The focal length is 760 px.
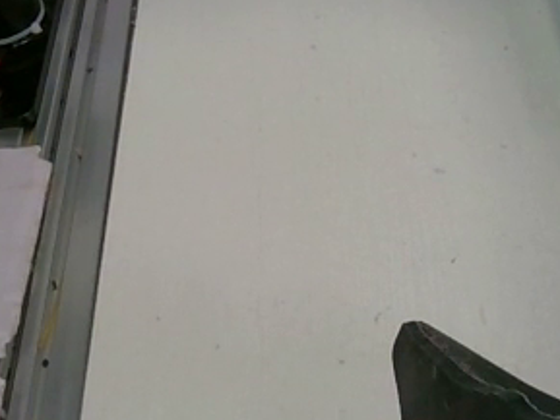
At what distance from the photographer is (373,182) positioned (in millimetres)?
468

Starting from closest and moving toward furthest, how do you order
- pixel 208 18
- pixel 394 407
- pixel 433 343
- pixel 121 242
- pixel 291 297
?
1. pixel 433 343
2. pixel 394 407
3. pixel 291 297
4. pixel 121 242
5. pixel 208 18

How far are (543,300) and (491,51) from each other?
203 mm

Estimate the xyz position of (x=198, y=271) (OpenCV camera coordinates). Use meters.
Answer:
(-0.047, 0.036, 0.431)

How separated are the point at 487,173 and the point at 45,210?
10.75 inches

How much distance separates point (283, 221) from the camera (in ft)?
1.482

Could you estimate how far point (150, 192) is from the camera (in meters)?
0.472

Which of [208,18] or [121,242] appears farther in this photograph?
[208,18]

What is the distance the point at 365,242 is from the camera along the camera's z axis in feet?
1.441

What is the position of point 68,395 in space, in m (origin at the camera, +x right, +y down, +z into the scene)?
(-0.111, 0.098, 0.388)

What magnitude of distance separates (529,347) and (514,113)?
17.1 centimetres

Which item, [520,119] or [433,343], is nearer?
[433,343]

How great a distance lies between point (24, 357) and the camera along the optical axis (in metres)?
0.403

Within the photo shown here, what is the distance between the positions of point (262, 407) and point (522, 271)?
160 mm

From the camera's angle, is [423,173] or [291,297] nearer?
[291,297]

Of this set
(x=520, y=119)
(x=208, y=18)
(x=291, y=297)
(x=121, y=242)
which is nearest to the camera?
(x=291, y=297)

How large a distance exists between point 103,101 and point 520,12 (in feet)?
0.996

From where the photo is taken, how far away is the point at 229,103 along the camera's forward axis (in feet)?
1.704

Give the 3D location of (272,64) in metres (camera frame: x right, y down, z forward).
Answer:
(-0.006, -0.101, 0.541)

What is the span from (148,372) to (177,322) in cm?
3.4

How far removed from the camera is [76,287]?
1.423ft

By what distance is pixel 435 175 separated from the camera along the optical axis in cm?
46.9

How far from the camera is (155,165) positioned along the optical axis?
0.486 metres
